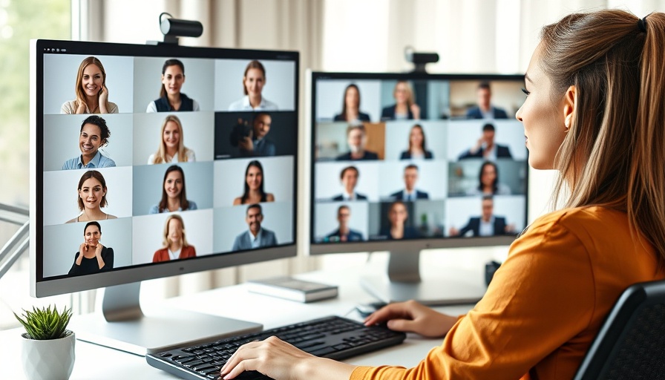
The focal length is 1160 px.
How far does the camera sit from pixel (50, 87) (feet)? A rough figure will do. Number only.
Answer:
5
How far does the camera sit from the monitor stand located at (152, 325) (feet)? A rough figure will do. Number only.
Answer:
6
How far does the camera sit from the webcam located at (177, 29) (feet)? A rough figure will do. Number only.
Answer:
6
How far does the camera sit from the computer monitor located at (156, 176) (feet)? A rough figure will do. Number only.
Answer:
6
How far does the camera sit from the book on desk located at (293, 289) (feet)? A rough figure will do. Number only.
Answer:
7
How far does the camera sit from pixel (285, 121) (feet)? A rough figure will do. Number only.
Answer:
6
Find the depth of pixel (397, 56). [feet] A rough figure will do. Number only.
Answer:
9
